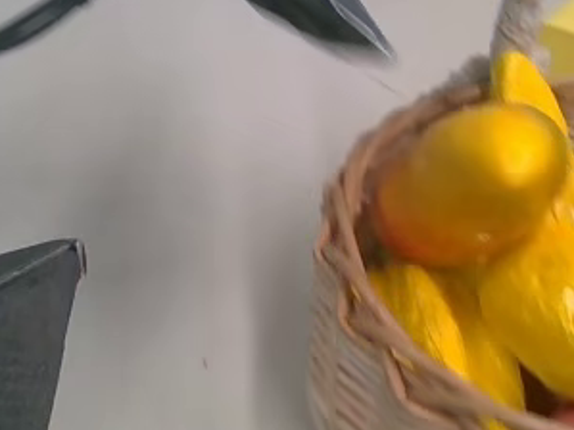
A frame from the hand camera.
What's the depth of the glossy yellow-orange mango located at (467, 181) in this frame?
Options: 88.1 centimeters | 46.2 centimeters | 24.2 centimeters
24.2 centimeters
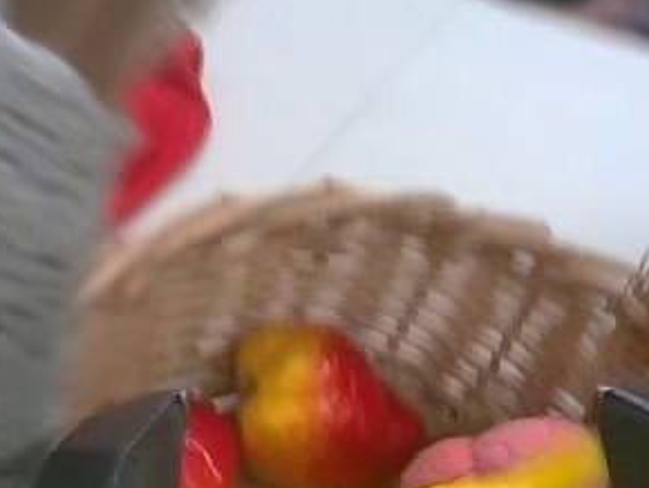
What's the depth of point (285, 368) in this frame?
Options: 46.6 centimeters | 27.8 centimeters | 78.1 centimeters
27.8 centimeters
